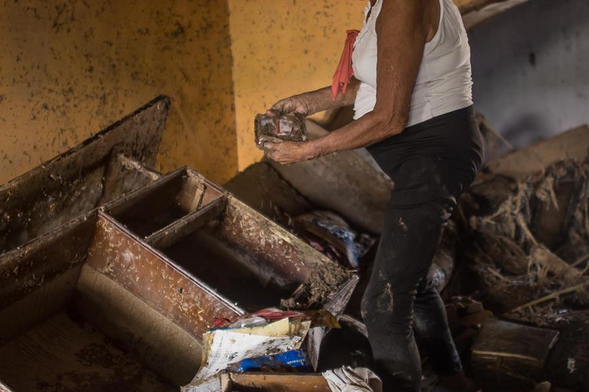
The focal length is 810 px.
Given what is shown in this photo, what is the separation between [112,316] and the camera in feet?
10.4

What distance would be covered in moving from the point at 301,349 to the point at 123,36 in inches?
104

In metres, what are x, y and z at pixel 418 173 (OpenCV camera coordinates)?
(0.40, -0.07, 2.60)

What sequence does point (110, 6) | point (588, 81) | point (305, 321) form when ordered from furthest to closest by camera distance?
point (588, 81) > point (110, 6) > point (305, 321)

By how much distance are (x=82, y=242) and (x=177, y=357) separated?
57cm

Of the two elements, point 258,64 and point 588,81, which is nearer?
point 258,64

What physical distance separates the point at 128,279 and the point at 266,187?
49.9 inches

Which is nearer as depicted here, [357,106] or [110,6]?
[357,106]

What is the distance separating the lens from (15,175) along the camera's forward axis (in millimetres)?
4090

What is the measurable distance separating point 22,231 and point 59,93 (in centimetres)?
128

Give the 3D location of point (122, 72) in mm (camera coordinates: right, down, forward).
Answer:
(-986, -710, 4609)

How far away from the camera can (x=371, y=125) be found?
2.50 metres

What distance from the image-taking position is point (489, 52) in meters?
6.81

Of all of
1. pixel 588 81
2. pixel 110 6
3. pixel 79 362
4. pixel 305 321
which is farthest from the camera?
pixel 588 81

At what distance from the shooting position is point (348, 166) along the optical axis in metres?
4.22

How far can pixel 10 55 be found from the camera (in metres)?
3.98

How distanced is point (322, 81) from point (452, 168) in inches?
95.1

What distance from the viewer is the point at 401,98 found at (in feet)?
8.05

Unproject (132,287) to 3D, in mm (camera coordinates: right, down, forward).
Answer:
(-620, 350, 3072)

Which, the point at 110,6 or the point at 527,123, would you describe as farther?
the point at 527,123

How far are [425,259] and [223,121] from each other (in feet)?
9.67

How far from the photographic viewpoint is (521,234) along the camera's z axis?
4682 millimetres

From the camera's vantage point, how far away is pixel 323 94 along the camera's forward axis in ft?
10.4
